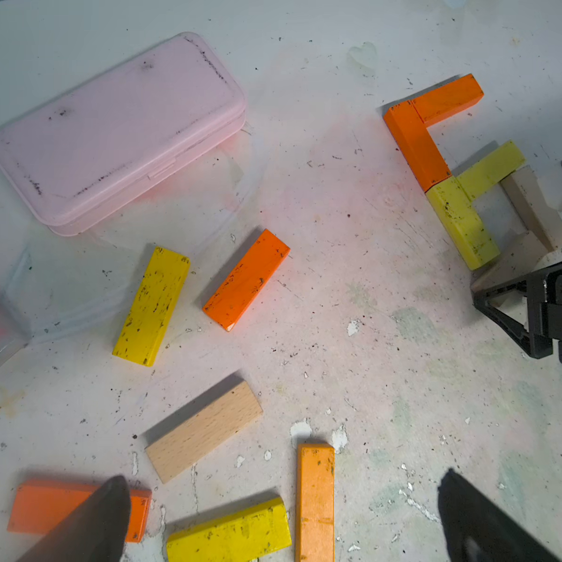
Q1. Exceeds 0.07 meters in width: the yellow block at <151, 311>?
A1. no

Q2. Estimate the physical length of the pink case from the picture.
A2. 0.193 meters

Q3. How far away from the viewer does the orange bar at <316, 455> sit?
A3. 0.255 meters

